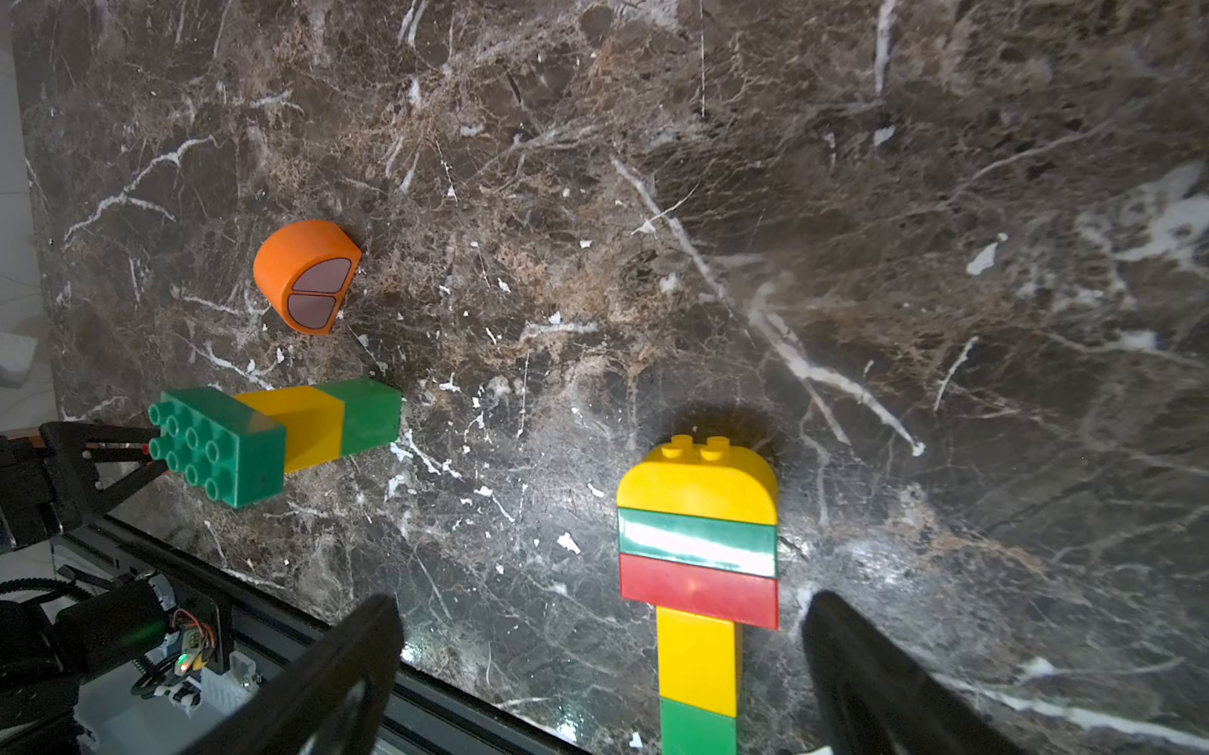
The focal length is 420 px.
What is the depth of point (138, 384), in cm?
41.0
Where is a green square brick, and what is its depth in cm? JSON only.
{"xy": [371, 399], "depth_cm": 25.1}
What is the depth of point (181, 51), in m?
0.329
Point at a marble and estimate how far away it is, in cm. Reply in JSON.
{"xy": [828, 231], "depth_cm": 16.7}
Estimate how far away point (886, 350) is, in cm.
16.3
